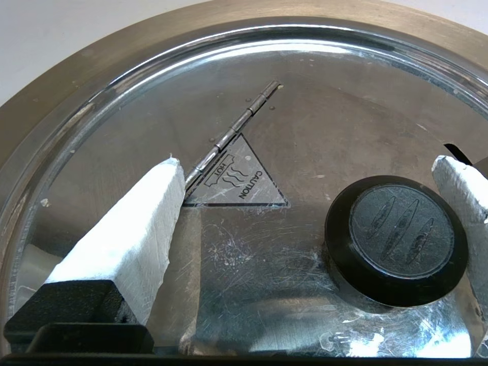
Q1. Say the round shiny stainless lid is blown leftward. Does it drift toward the edge or the middle of the image?
(1) the edge
(2) the middle
A1. (2)

Q2. Moving the black knob and the round shiny stainless lid only sideways so that one eclipses the other as seen from the camera, which gets eclipsed, the black knob or the round shiny stainless lid?
(1) the round shiny stainless lid
(2) the black knob
A2. (1)

Q3. If a pan meant to centre the round shiny stainless lid went the wrong way, which edge of the view would the round shiny stainless lid drift toward, left or right?
(1) left
(2) right
A3. (2)

Q4. Tearing strips off a print of this image starting at its bottom, which of the round shiny stainless lid or the black knob is torn away first?
(1) the round shiny stainless lid
(2) the black knob
A4. (2)

Q5. To centre the black knob in a zoomed-in view, which direction should the image itself be dragged, left or right?
(1) right
(2) left
A5. (2)

